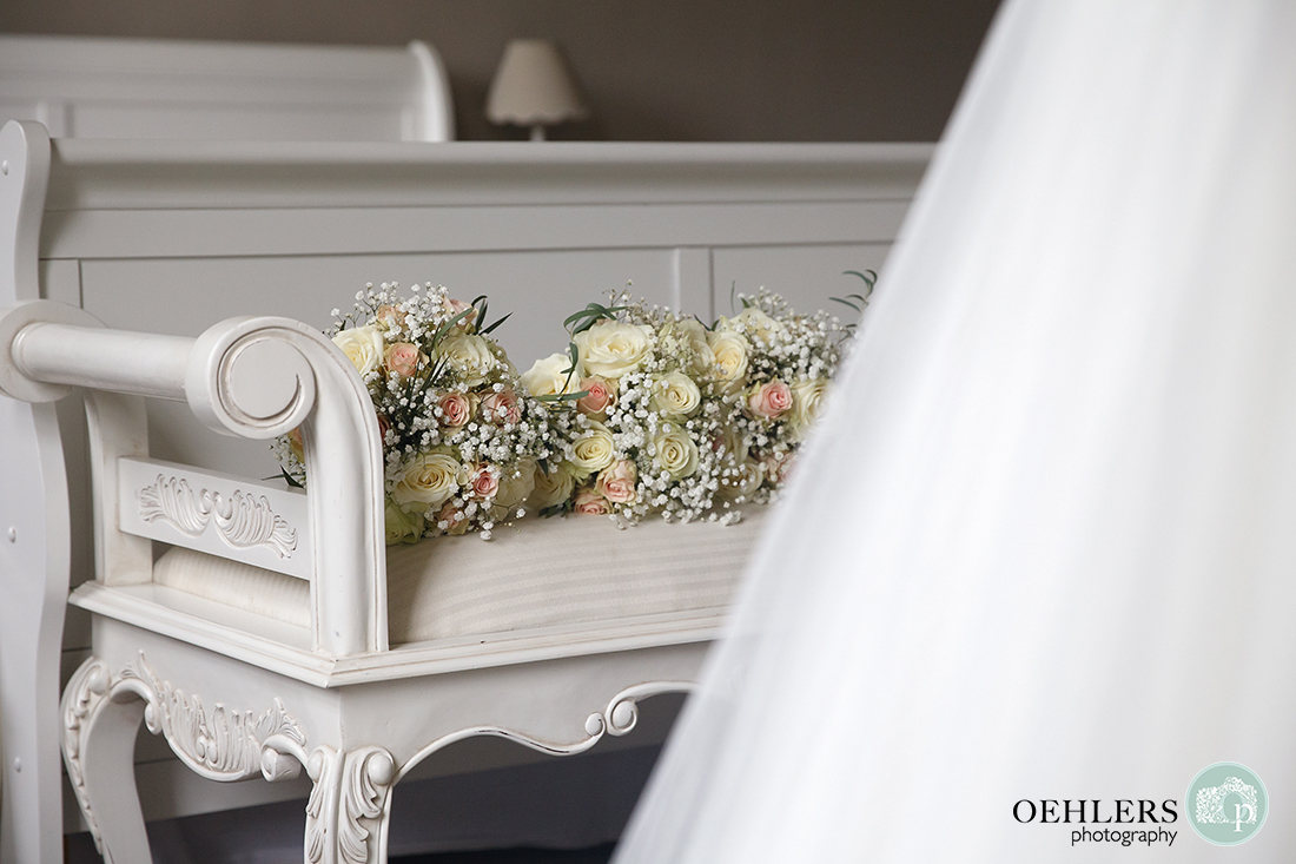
<question>For my lab report, what is the width of the bedside table lamp located at column 533, row 88 in m? Answer in a sentence.</question>
<answer>The width of the bedside table lamp located at column 533, row 88 is 0.22 meters.</answer>
<question>What is the depth value of the bedside table lamp located at column 533, row 88 in m? Answer in a sentence.</question>
<answer>From the lens, the bedside table lamp located at column 533, row 88 is about 4.98 meters away.</answer>
